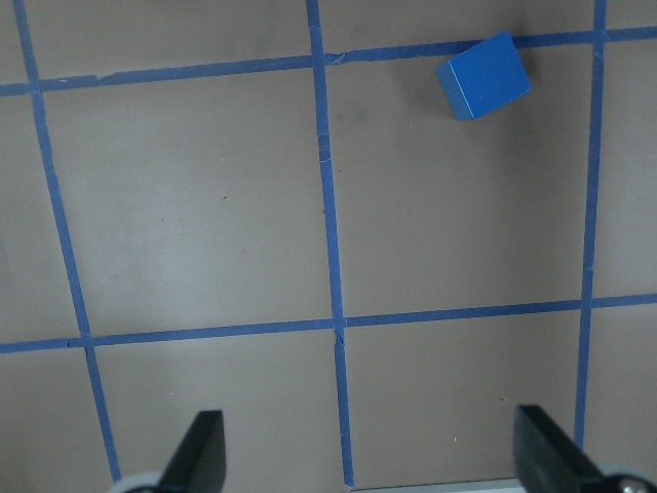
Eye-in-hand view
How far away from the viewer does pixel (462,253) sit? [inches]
17.5 inches

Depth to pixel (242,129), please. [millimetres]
417 millimetres

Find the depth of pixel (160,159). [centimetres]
42.3 centimetres

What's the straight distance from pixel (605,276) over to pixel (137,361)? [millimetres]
457 millimetres

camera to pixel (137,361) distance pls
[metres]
0.470 metres

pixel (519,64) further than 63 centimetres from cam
No

